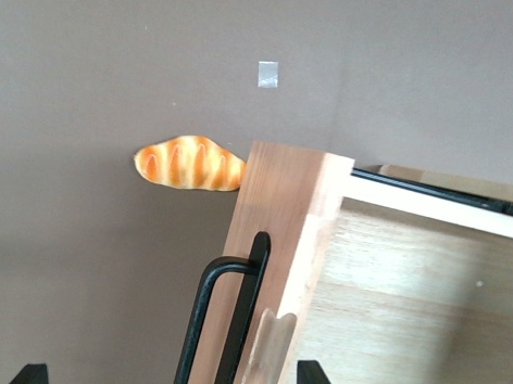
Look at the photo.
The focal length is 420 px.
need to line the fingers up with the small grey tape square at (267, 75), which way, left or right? right
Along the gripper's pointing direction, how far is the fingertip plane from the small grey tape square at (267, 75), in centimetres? 37.5 centimetres
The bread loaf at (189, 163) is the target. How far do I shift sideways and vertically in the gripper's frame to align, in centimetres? 0.1 centimetres to the right, 5.7 centimetres up
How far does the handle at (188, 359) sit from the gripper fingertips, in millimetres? 110 millimetres
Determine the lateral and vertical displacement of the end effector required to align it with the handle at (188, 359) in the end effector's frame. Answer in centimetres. 0.5 centimetres to the right, 5.6 centimetres down
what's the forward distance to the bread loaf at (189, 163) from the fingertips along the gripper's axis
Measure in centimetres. 32.8 centimetres
